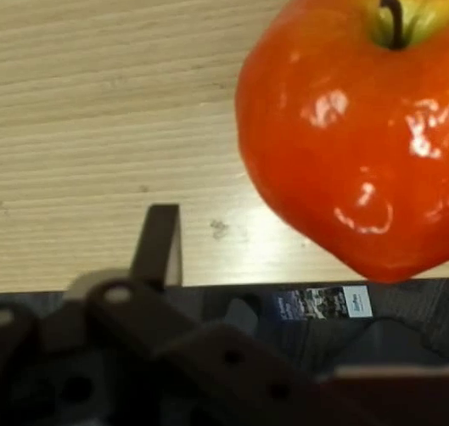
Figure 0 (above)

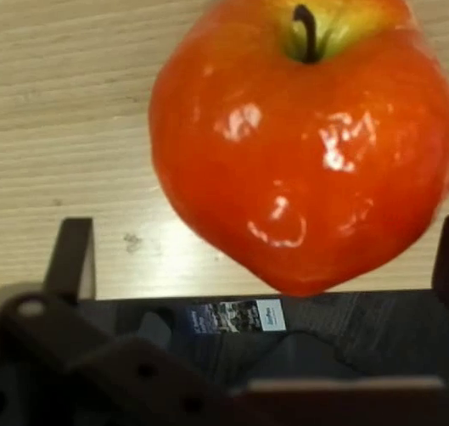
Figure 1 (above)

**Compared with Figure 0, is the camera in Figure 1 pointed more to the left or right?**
Right.

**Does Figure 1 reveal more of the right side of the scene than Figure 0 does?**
Yes.

